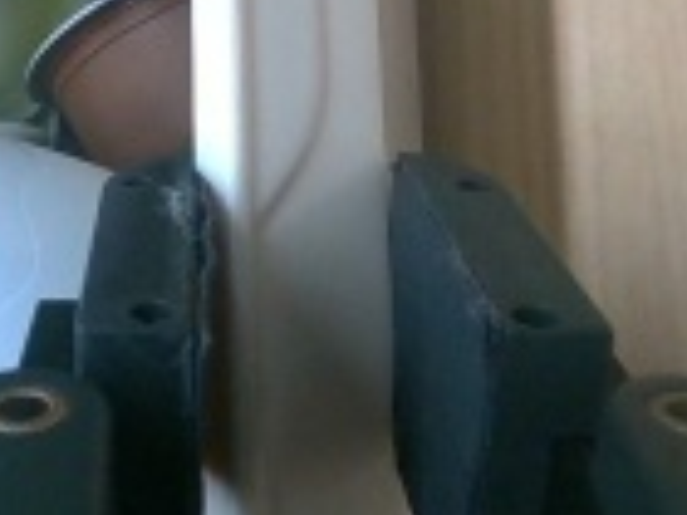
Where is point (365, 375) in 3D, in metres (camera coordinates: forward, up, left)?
(0.096, -0.010, -0.002)

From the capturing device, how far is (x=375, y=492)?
0.096 metres

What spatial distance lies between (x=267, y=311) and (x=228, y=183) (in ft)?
0.037

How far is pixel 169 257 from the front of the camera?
8.2 centimetres

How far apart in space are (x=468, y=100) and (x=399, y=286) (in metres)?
0.072

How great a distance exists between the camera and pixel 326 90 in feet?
0.312

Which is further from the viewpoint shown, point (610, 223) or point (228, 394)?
point (610, 223)

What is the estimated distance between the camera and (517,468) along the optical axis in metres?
0.078

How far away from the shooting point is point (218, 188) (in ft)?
0.299

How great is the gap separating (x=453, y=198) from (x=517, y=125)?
0.065m

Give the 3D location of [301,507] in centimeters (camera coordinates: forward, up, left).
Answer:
(9.1, -2.1, 0.4)

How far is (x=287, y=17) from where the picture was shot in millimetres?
93

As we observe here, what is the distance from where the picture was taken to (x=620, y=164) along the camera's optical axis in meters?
0.138

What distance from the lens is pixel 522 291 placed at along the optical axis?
0.079 m

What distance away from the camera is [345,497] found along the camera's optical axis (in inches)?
3.70

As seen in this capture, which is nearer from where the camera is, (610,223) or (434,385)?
(434,385)

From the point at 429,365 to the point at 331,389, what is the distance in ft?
0.034

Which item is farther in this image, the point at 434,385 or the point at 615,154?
the point at 615,154

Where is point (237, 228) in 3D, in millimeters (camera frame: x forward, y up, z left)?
(90, 3, 9)

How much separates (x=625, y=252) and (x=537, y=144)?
2.1 cm
